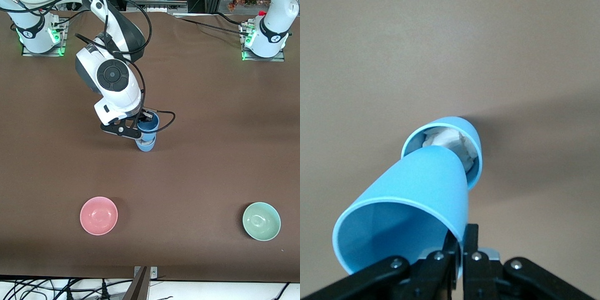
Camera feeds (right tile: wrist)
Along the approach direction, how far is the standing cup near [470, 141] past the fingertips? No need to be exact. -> Approximately 0.11 m.
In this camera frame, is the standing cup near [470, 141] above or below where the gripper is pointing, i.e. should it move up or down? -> Up.
